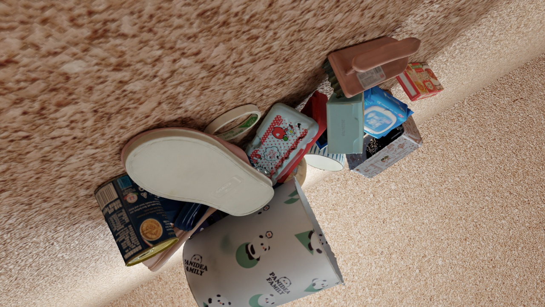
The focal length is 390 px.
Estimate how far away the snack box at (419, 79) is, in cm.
83.1
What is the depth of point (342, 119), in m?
0.589
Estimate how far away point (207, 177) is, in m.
0.517
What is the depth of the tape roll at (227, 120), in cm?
55.2
